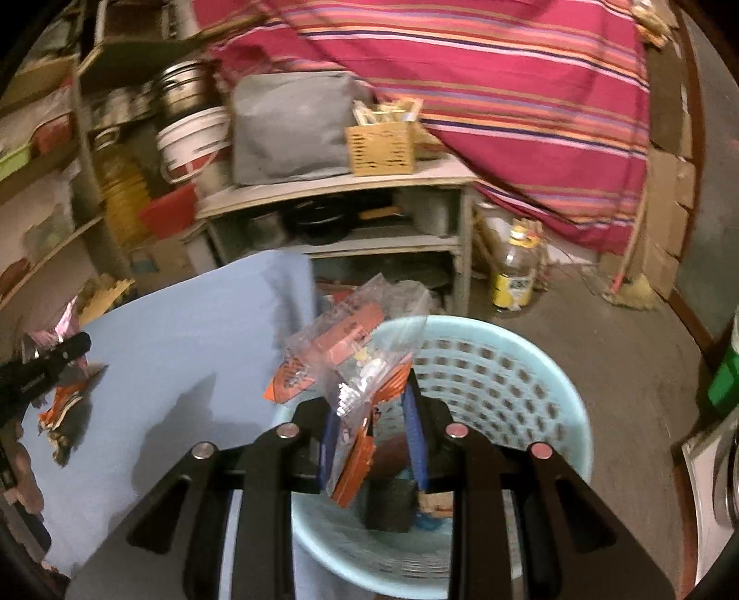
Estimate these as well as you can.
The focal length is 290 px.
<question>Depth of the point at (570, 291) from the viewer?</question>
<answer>103.8 cm</answer>
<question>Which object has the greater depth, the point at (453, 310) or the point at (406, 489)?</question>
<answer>the point at (453, 310)</answer>
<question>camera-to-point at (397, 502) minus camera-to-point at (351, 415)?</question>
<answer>19.0 cm</answer>
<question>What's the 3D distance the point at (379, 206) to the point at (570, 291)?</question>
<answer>91.8 cm</answer>
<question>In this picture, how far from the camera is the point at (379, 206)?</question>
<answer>83.2 cm</answer>
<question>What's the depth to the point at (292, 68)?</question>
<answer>70.2 cm</answer>
